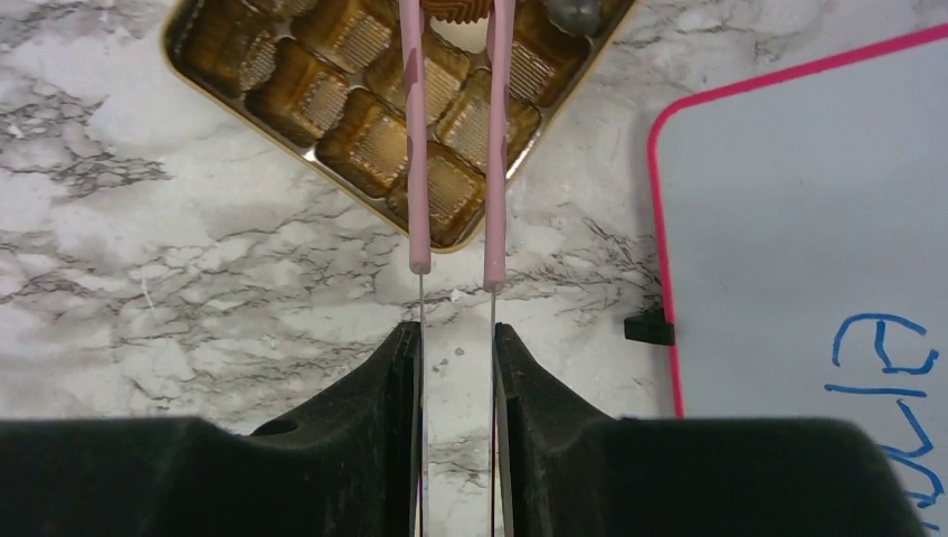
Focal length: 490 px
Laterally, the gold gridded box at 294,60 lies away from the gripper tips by 0.091 m left.
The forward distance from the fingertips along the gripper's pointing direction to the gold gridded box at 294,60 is 0.169 m.
